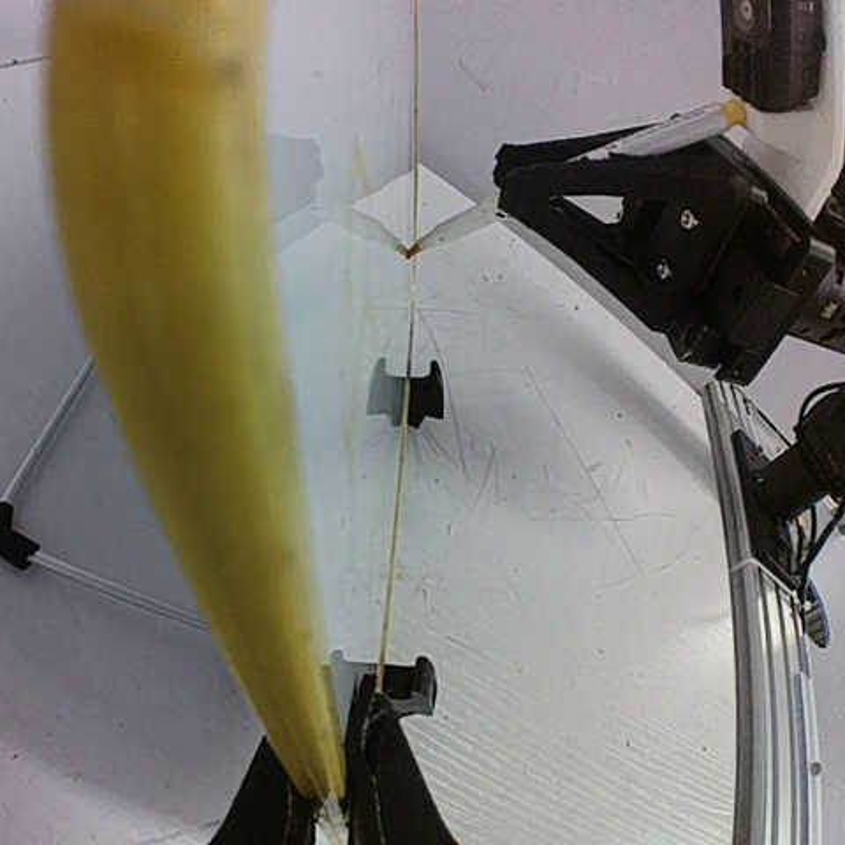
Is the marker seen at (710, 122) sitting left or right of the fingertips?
Right
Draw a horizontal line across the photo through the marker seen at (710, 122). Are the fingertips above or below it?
Below
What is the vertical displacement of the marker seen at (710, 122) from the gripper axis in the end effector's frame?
Up by 106 millimeters
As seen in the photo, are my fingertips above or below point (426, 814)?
Above
